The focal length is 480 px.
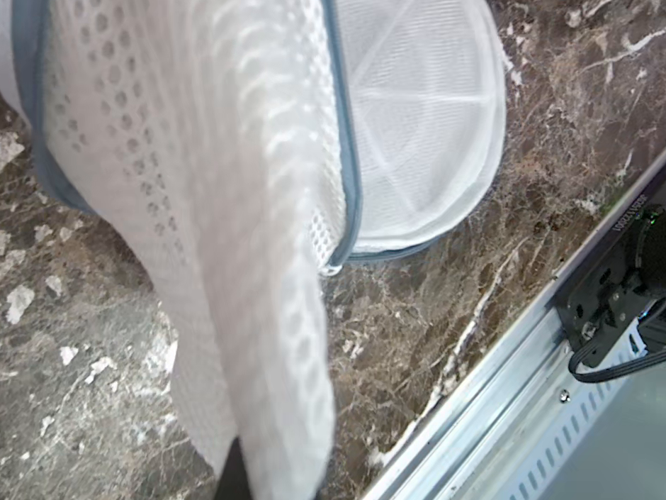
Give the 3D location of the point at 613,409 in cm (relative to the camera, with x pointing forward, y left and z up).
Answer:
(44.8, -22.7, -11.9)

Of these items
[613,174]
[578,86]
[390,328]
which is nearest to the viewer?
[390,328]

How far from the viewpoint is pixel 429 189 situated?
248 mm

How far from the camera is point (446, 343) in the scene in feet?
1.09

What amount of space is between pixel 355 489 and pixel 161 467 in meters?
0.12

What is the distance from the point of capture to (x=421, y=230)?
0.831 feet

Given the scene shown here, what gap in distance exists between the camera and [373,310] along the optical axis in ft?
0.96

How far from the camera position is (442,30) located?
231 mm

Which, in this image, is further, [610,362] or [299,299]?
[610,362]

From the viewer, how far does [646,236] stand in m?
0.40

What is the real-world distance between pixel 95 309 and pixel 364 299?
14.8cm

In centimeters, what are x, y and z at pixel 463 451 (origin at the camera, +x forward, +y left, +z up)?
(35.7, -8.5, -12.5)

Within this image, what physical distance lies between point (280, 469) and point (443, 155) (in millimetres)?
200

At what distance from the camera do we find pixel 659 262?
0.39 meters

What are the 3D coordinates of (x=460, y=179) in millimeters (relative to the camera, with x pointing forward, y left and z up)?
(254, -63, 35)

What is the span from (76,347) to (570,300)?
13.05 inches

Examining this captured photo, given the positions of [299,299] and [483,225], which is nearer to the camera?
[299,299]

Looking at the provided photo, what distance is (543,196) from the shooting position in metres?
0.36

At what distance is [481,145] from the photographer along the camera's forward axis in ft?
0.83

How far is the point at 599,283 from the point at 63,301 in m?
0.37

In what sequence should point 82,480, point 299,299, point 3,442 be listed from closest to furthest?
point 299,299, point 3,442, point 82,480

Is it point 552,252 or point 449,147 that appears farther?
point 552,252

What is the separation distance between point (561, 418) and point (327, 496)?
1.244 ft
